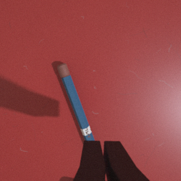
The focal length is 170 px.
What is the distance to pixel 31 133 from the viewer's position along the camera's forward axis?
13.6cm

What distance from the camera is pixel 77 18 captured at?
0.125m

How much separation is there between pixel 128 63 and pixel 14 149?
0.112m

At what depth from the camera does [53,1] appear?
4.81 inches

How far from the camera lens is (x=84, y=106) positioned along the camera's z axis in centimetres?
13.6

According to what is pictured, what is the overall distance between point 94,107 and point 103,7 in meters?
0.073

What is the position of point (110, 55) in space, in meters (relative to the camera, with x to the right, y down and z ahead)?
(0.015, -0.026, 0.131)

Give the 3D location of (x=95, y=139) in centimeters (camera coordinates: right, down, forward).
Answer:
(0.4, 4.0, 14.1)

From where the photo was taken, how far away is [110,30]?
128 millimetres

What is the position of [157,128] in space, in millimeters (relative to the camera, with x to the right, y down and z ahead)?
(54, 30, 142)

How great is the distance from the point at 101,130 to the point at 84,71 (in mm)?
49

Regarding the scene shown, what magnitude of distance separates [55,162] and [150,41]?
0.120m

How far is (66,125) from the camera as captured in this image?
13.7cm

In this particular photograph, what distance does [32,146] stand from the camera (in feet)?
0.453

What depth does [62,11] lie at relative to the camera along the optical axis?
0.406ft

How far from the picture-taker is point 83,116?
13.0 centimetres
